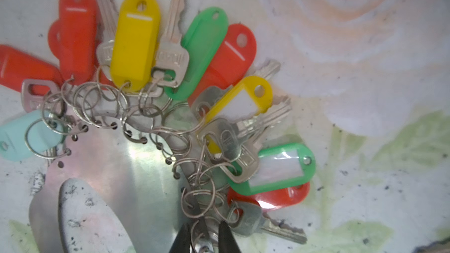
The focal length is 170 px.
**Question:** If you tore the picture into two strips with a vertical tear separating the yellow tag at column 138, row 21 from the key at column 253, row 222, which strip would the yellow tag at column 138, row 21 be on, the right or left strip?
**Answer:** Left.

**Question:** Which side edge of the image, left or right, would the yellow tag at column 138, row 21 reach if pushed sideways along the longest route out?
**Answer:** Right.

**Question:** Ranked by vertical place in the image, with rank 1 nearest the top edge, which of the key at column 253, row 222 or the green tag at column 203, row 38 has the lower-numbered rank?
**Answer:** The green tag.

**Question:** Scanning the photo from top to bottom, do you reach the key at column 253, row 222 after the green tag at column 203, row 38?
**Answer:** Yes.

